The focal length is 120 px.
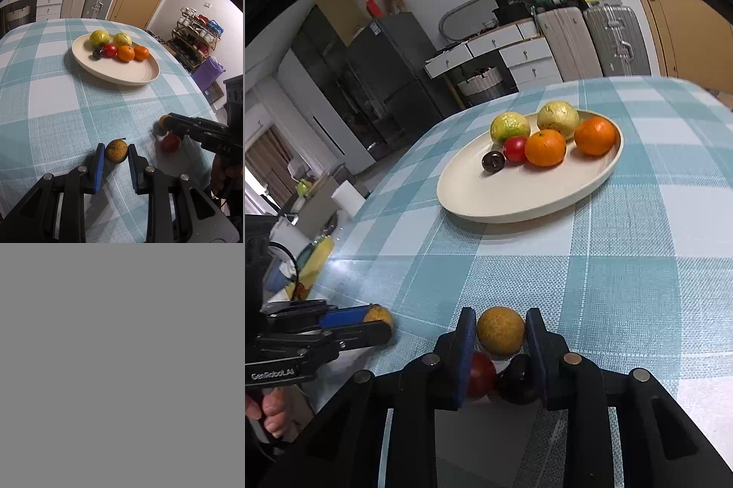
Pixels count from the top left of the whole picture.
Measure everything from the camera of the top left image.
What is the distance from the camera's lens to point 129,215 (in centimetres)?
11.0

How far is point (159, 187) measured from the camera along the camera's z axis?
64 millimetres

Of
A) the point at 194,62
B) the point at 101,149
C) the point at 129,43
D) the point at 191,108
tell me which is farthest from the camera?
the point at 194,62

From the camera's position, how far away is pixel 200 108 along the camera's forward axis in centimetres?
28.5

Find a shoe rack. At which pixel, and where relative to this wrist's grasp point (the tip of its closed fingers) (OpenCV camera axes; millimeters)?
(194, 37), offset (1095, -1230, 952)

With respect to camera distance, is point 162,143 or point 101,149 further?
point 162,143

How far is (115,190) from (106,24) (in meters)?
0.555

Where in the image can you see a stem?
(120,139)

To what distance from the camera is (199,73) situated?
1163 millimetres

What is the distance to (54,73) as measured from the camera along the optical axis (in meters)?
0.164

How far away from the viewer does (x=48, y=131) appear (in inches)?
4.86

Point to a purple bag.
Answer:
(209,71)

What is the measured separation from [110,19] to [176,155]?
240.0 cm

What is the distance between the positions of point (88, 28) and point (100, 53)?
22.0 centimetres

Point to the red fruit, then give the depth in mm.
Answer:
(170,143), 154 mm

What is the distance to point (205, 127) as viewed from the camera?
0.164 meters

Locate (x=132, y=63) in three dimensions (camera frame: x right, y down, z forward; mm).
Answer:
(27, -137, 247)

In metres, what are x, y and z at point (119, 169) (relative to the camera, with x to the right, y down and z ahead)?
(-0.002, 0.059, 0.136)

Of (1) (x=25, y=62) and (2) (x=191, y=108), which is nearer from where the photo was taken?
(1) (x=25, y=62)

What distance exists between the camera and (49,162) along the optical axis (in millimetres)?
108

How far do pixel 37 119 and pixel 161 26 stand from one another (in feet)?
8.621

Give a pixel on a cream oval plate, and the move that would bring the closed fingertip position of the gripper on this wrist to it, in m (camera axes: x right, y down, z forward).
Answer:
[119, 68], offset (0.003, -0.137, 0.087)
